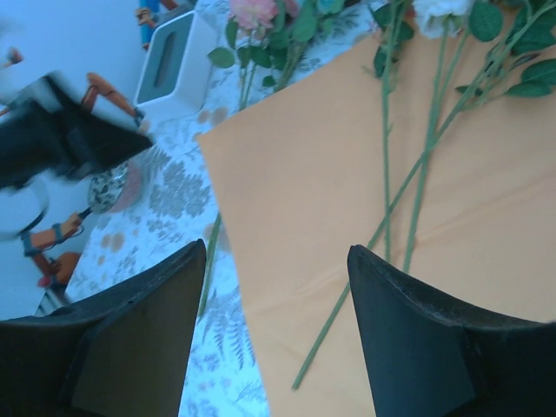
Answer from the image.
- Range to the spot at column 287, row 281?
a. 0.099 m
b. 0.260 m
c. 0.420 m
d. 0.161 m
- c
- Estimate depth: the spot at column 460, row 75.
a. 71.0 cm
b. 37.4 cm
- b
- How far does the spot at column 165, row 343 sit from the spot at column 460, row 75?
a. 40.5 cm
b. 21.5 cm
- a
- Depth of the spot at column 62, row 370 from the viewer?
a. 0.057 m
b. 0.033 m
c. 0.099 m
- a
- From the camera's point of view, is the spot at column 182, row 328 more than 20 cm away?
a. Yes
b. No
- b
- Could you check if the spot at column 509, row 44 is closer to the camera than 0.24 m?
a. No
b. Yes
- a
